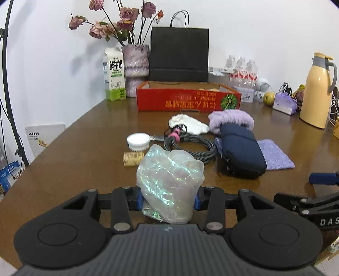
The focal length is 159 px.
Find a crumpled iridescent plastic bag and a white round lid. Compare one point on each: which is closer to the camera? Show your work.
Crumpled iridescent plastic bag: at (170, 183), depth ≈ 11.1 cm
White round lid: at (138, 141), depth ≈ 26.7 cm
Compare the depths: 11.1 < 26.7
Closer to the camera: crumpled iridescent plastic bag
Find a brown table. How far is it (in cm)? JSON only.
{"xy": [84, 153], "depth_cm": 25.9}
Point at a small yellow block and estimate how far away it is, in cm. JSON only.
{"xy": [132, 158], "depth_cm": 22.7}
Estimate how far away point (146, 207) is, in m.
0.11
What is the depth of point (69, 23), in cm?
41.8
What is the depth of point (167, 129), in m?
0.35
